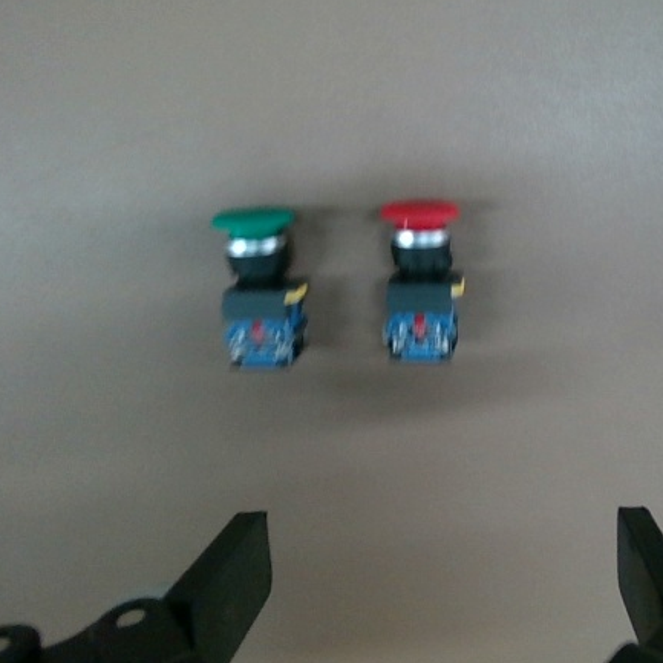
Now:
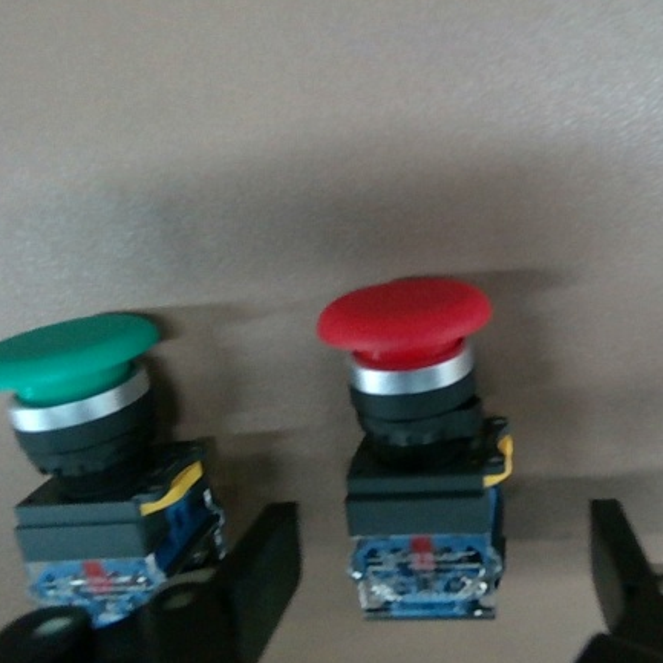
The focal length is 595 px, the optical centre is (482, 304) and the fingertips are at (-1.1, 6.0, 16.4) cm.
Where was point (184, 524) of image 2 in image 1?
[295, 317]
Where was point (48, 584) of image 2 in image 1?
[233, 333]
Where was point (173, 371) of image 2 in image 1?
[294, 239]
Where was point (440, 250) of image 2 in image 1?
[436, 185]
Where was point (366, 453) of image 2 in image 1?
[397, 274]
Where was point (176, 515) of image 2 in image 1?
[295, 308]
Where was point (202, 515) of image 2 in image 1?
[301, 317]
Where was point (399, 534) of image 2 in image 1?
[409, 312]
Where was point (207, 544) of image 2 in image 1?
[300, 334]
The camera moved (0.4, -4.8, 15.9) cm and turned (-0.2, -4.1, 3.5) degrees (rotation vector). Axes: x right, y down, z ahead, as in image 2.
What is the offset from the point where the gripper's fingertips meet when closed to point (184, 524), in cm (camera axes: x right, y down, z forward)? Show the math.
Same point in image 1: (295, 317)
Lens distortion: small
With the camera's turn undone = (295, 317) rotated by (0.2, 4.1, -3.5) degrees = (342, 325)
Parallax in y = 325 − 524 = -199 px
Pixels from centre = 325 − 304 = 21 px
Depth = (focal length × move down − pixels from centre × move ahead) / parallax = (595 × (-4.8) − 21 × 15.9) / (-199) = (-2856 − 333.9) / (-199) = -3189.9 / (-199) = 16.0 cm
Right of the camera = (x − centre x) × depth / focal length = (184 − 482) × 16.0 / 595 = -8.0 cm
Down from the camera = (y − centre y) × depth / focal length = (524 − 304) × 16.0 / 595 = 5.9 cm
From the fingertips = (right, down, depth) − fingertips = (-8.0, 5.9, 16.0) − (-1.1, 6.0, 16.4) = (-6.9, -0.1, -0.4) cm
Between the fingers? no
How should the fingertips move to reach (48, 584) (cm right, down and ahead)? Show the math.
Same point in image 1: (233, 333)
Lens distortion: small
With the camera's turn undone = (233, 333) rotated by (0.2, 4.1, -3.5) degrees = (284, 344)
Parallax in y = 344 − 584 = -240 px
Pixels from centre = 344 − 304 = 40 px
Depth = (focal length × move down − pixels from centre × move ahead) / parallax = (595 × (-4.8) − 40 × 15.9) / (-240) = (-2856 − 636) / (-240) = -3492 / (-240) = 14.6 cm
Right of the camera ≈ -10.8 cm
Down from the camera ≈ 7.0 cm
From the fingertips = (right, down, depth) − fingertips = (-10.8, 7.0, 14.6) − (-1.1, 6.0, 16.4) = (-9.7, 1.0, -1.8) cm
Between the fingers? no
